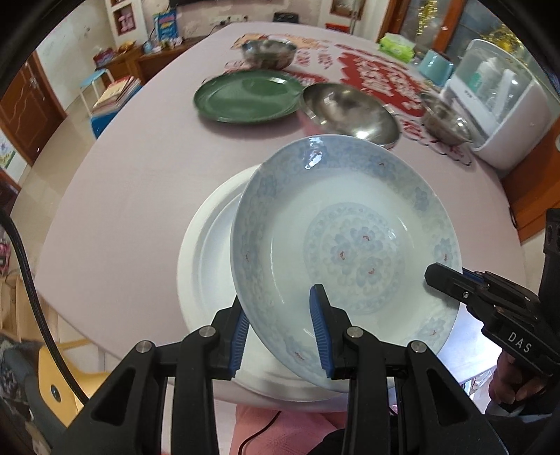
Question: Which of these two is further from the camera: the surface at (240, 378), the surface at (369, 109)?
A. the surface at (240, 378) B. the surface at (369, 109)
Answer: B

Question: If I'm looking through this camera, how far away is the surface at (144, 152)?
A. 23.8 cm B. 10.6 cm C. 15.9 cm D. 7.1 cm
Answer: A

Question: is the surface at (355, 144) closer than 7.1 cm to the camera
A. Yes B. No
Answer: B

